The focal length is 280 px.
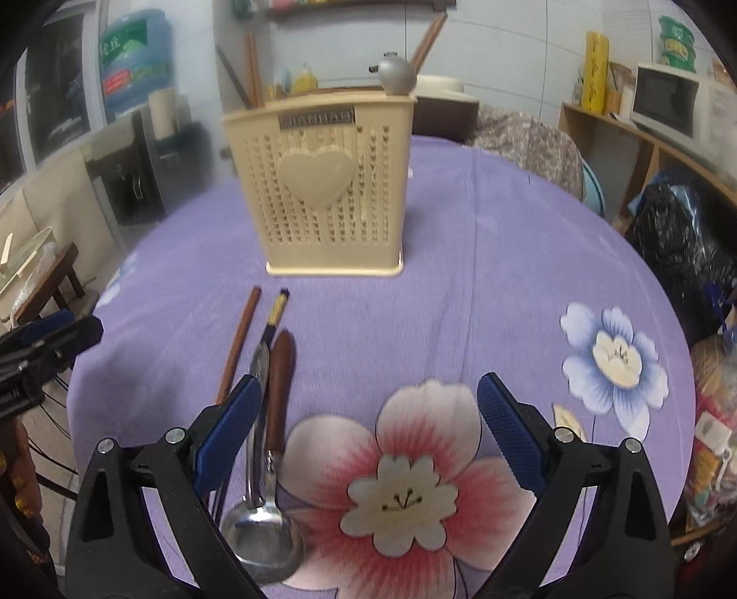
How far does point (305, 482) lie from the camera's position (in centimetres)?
13.5

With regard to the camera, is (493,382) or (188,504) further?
(493,382)

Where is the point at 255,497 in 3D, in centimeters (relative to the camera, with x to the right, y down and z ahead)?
(-6.5, 11.5, 12.4)

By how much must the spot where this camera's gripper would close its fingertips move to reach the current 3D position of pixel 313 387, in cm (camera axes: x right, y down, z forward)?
(-3.8, 2.4, 5.1)

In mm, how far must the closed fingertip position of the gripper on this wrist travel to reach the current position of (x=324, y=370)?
70

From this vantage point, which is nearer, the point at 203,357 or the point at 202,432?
the point at 202,432

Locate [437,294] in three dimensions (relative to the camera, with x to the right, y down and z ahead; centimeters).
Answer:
(5.8, -0.3, 23.9)

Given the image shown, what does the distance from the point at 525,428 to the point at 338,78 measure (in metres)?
1.30

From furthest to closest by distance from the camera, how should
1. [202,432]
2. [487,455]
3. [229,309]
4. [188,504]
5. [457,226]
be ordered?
1. [457,226]
2. [229,309]
3. [487,455]
4. [202,432]
5. [188,504]

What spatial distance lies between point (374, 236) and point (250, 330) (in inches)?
5.03

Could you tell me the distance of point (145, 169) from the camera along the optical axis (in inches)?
24.87

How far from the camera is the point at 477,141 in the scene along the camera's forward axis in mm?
684

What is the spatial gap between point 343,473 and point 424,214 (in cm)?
29.5

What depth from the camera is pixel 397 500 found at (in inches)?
4.99

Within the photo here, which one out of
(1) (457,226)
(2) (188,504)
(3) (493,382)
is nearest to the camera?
(2) (188,504)

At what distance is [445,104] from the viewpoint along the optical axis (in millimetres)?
579

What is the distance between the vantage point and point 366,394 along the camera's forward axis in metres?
0.18

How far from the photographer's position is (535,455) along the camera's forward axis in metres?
0.06

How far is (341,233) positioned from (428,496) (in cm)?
20.3

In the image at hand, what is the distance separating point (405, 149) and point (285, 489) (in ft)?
0.75

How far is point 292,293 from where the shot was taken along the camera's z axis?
0.24 metres

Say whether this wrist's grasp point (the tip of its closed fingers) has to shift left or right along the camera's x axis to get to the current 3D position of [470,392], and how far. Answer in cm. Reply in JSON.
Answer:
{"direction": "right", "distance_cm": 6.7}

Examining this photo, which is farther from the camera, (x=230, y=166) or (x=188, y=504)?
(x=230, y=166)

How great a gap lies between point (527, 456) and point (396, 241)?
0.20m

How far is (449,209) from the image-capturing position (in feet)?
1.14

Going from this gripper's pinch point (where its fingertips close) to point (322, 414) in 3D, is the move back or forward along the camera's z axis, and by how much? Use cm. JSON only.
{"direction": "forward", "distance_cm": 3.7}

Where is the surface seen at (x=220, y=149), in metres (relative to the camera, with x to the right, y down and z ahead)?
(-0.547, -0.544, 0.833)
